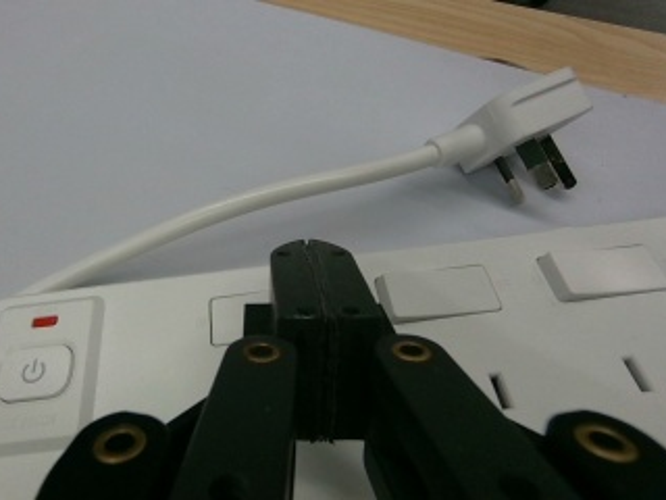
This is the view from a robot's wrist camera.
The power button — how wide is it in reality?
A. 32 millimetres
B. 17 millimetres
B
Give the 3D distance separating the white power strip at (92, 353) and the plug at (517, 119).
A. 143 millimetres
B. 321 millimetres
C. 214 millimetres
A
